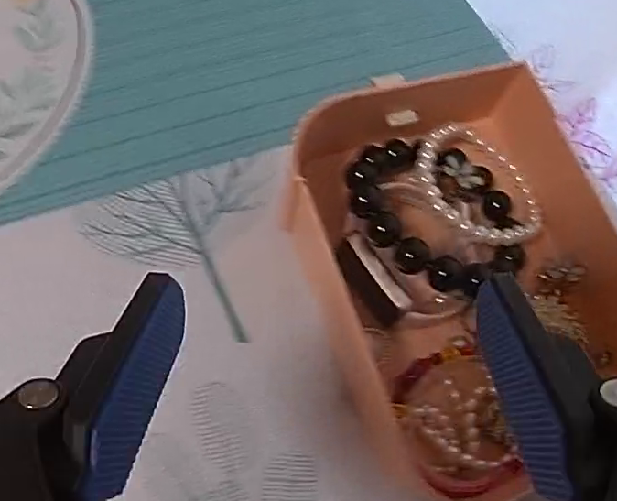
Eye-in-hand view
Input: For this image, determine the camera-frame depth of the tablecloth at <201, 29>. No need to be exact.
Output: 30 cm
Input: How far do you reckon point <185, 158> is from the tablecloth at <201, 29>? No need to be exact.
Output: 9 cm
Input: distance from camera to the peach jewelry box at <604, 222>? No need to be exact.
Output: 23 cm
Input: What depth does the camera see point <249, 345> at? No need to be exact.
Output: 24 cm
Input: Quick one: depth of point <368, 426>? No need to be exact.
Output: 23 cm
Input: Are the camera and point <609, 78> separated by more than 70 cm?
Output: no
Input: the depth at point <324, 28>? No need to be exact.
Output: 31 cm
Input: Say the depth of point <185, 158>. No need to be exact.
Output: 26 cm
